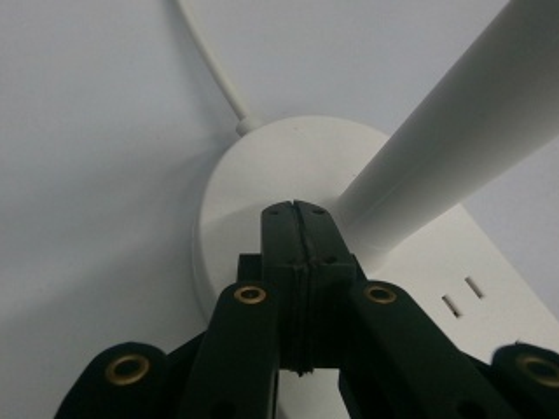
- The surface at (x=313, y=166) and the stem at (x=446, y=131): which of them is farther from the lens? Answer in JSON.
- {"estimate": "surface at (x=313, y=166)"}
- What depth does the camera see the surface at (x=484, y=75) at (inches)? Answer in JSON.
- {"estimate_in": 2.5}
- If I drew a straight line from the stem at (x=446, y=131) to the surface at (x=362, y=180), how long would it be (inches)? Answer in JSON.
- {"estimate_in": 0.8}
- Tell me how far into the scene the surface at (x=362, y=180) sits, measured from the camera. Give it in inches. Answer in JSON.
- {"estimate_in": 3.5}
